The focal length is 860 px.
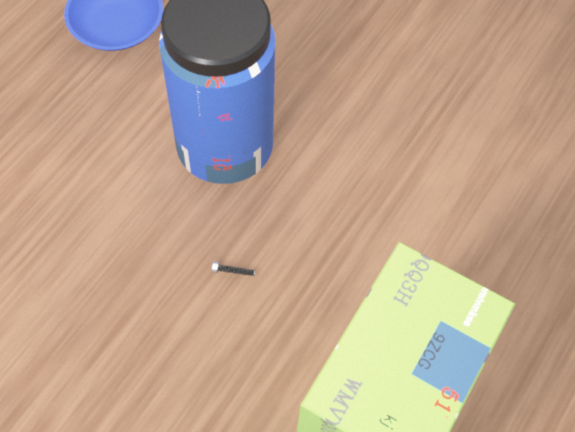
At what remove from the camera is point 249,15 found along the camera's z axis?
0.511m

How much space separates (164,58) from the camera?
1.700 feet

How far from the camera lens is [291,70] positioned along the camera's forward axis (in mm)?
665

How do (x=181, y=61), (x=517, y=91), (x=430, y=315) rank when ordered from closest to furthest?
(x=430, y=315) < (x=181, y=61) < (x=517, y=91)

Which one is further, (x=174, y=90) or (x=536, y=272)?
(x=536, y=272)

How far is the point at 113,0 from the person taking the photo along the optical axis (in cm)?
68.8

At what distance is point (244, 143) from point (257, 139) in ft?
0.036

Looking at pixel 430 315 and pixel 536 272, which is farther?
pixel 536 272

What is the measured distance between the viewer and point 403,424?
364mm

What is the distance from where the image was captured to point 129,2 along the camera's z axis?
688 millimetres

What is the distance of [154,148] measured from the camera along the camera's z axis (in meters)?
0.630

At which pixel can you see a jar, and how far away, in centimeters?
(220, 85), 51.0 centimeters

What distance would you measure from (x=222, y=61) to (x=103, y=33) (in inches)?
8.45

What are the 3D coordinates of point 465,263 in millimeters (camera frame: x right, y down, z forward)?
(122, 32, 593)

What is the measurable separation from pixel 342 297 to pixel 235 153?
12.0 cm

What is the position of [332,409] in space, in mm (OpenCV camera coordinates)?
(19, 82, 367)

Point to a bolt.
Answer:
(231, 269)

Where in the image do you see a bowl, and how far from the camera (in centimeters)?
[112,21], 67.9 centimeters

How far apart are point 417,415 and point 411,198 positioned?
26.9 centimetres

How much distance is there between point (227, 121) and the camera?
21.33 inches
